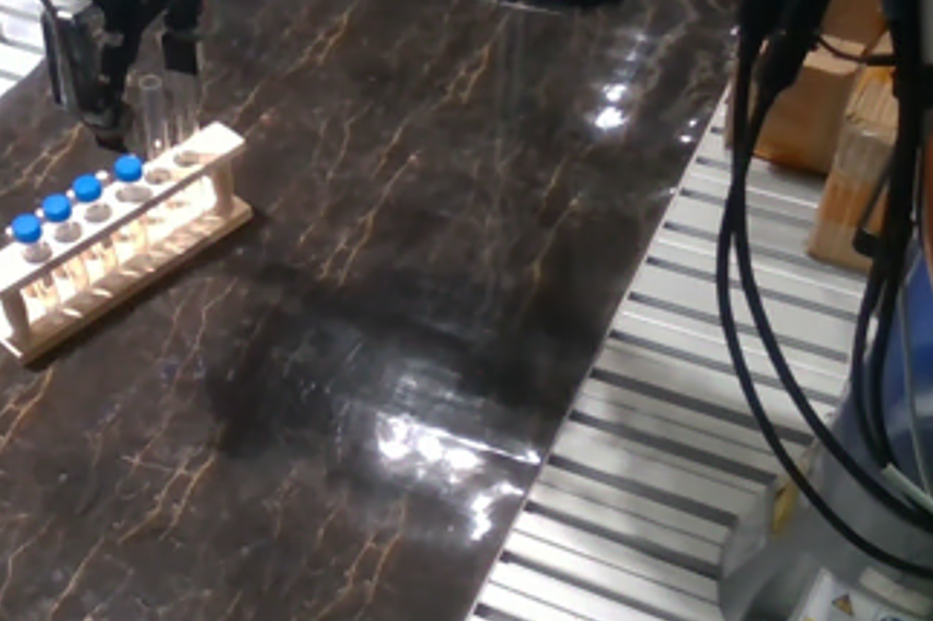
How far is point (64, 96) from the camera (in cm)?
75.8
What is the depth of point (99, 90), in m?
0.77
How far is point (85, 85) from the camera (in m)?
0.74
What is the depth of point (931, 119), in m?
0.50
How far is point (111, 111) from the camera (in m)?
0.78
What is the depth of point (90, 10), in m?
0.74
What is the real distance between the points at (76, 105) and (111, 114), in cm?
3.2
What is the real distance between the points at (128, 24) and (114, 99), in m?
0.04
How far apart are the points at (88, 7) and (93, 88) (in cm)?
4.4
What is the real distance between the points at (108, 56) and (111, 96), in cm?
2.3
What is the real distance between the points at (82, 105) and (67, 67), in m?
0.02
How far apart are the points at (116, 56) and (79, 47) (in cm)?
3.8
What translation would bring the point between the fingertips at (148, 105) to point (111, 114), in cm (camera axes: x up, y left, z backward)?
-1.6, 1.5, 5.2
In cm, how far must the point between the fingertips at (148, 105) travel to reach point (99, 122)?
6.1
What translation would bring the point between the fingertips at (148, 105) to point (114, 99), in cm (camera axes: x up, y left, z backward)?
-1.0, 1.2, 6.3
